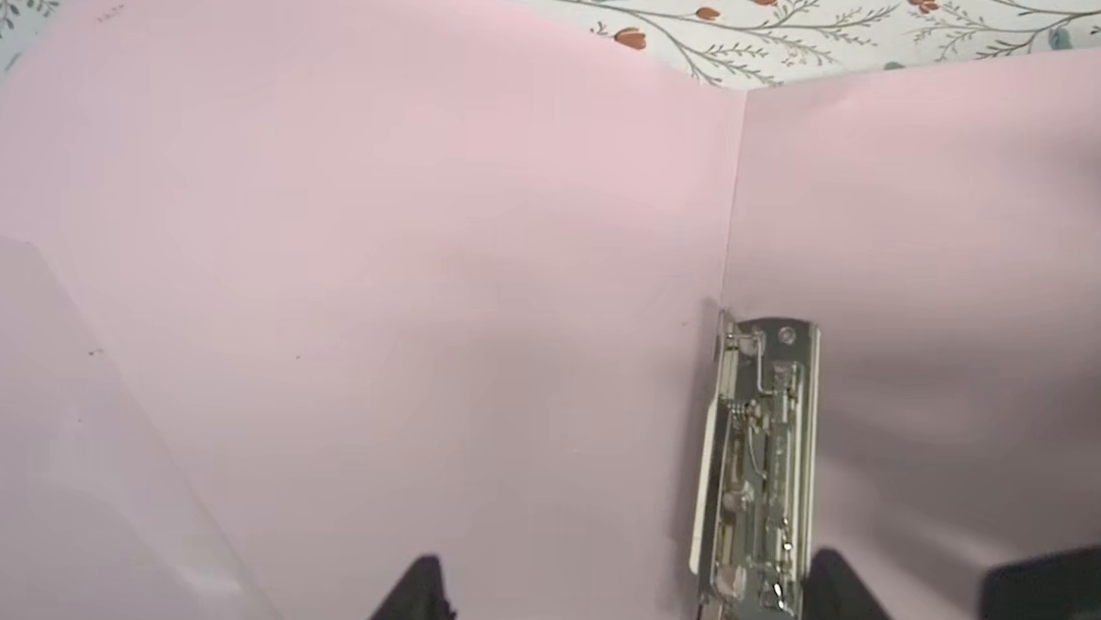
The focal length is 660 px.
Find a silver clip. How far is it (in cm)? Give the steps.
Location: (761, 490)
Endpoints: (698, 494), (812, 500)
Apparent size = sqrt((812 - 698)^2 + (500 - 494)^2) = 114 px
Real size ≈ 3.4 cm
Distance from the camera = focal length * real size / apparent size = 660 * 3.4 / 114 = 19.7 cm
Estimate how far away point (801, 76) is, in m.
0.303
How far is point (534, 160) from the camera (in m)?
0.261
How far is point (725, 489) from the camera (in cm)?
20.2
